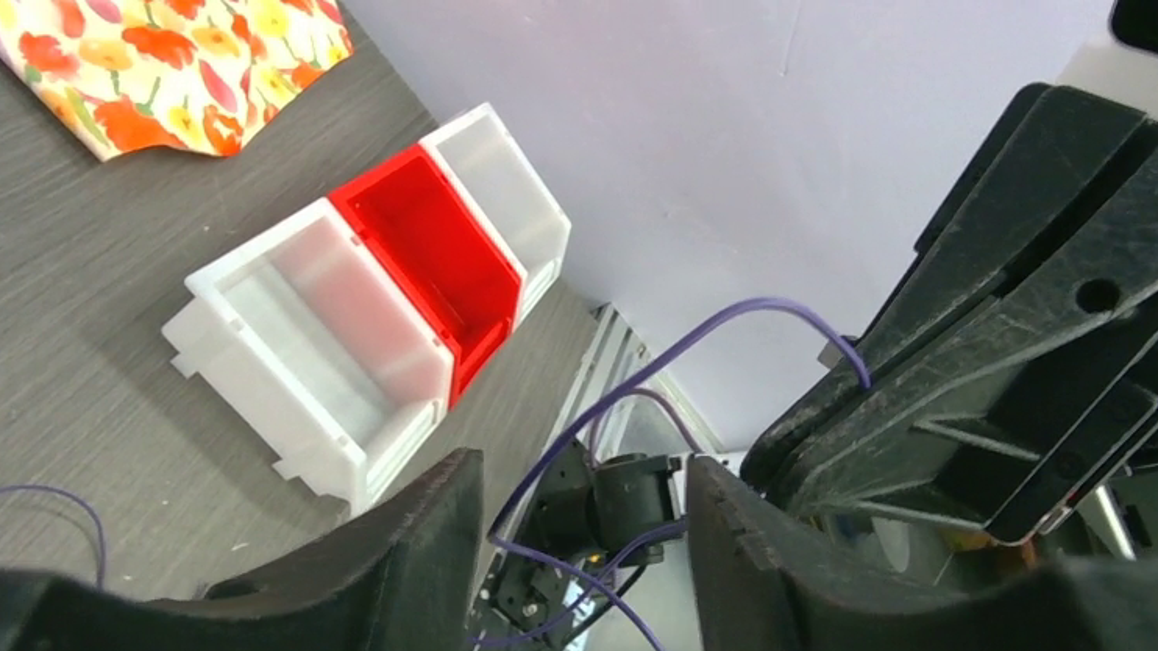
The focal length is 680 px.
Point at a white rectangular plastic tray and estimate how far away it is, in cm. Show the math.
Location: (303, 336)
Opposite edges: (224, 256), (414, 448)
Size in pixels = sqrt((414 - 224)**2 + (448 - 256)**2) = 270 px
True size ~ 18.2 cm
Depth = focal length * true size / size in pixels = 680 * 18.2 / 270 = 45.8 cm
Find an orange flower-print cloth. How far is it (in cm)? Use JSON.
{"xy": [175, 74], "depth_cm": 44.1}
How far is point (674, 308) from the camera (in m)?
0.814
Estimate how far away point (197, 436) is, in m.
0.417
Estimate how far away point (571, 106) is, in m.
0.684
